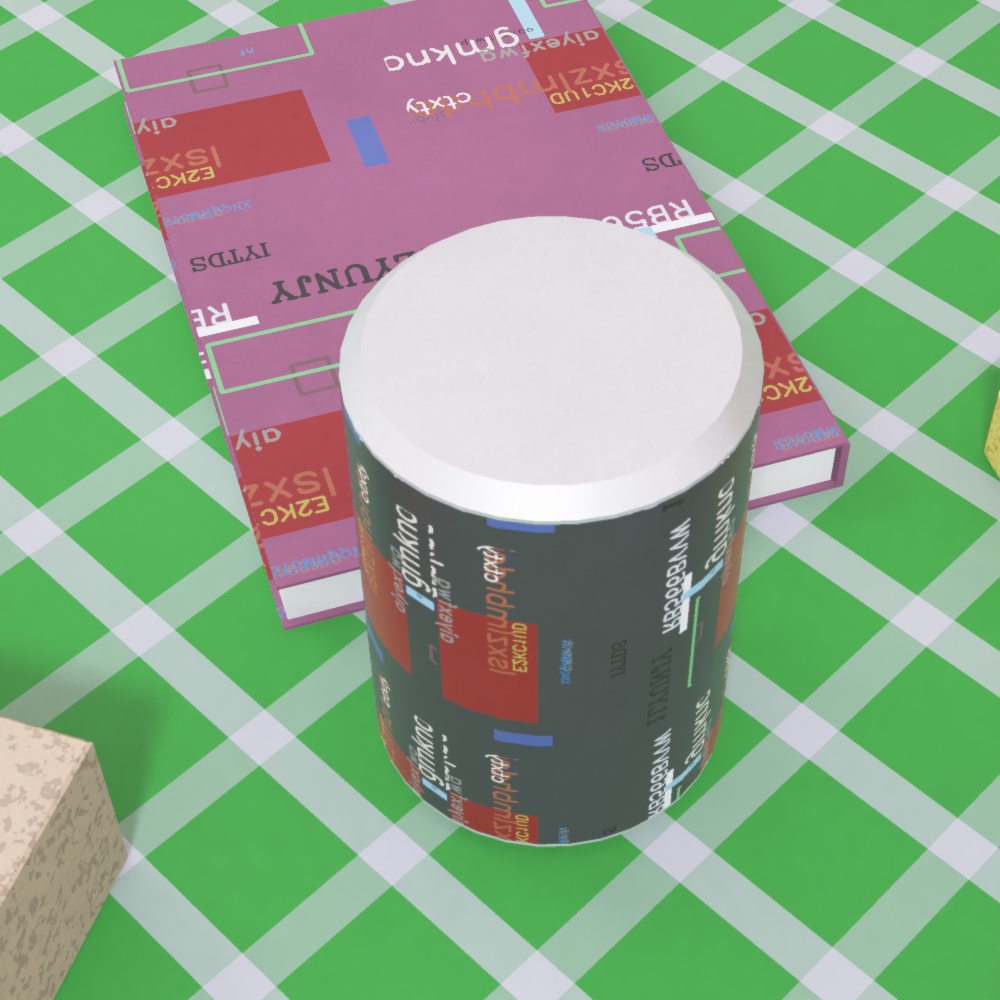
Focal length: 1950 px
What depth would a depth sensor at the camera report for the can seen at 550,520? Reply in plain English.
Looks like 12.4 inches.

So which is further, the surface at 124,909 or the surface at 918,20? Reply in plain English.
The surface at 918,20 sits farther back.

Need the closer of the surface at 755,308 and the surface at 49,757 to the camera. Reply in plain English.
The surface at 49,757 is nearer.

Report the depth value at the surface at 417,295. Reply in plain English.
13.6 inches from the camera.

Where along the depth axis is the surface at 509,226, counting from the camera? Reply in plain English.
Approximately 14.0 inches.

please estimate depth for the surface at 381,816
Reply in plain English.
Estimated at 15.9 inches.

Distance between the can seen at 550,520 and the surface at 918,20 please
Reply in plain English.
roughly 12.7 inches

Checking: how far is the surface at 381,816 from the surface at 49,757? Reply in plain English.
Somewhere around 2.9 inches.

